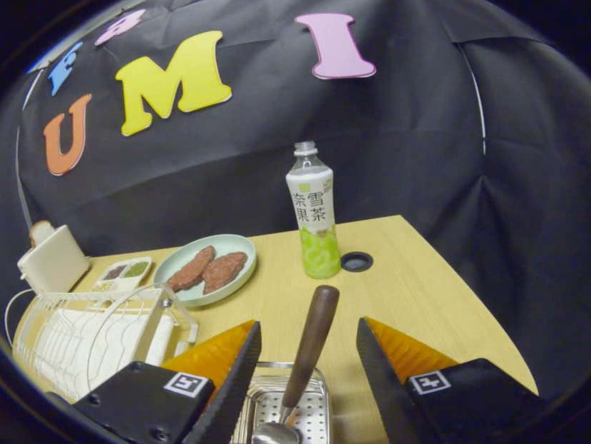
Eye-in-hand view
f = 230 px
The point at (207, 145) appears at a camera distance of 0.519 m.
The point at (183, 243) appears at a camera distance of 0.623 m.
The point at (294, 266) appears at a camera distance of 0.385 m.
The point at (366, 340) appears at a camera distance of 0.119 m.
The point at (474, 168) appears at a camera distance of 0.523 m.
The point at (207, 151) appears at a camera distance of 0.524 m.
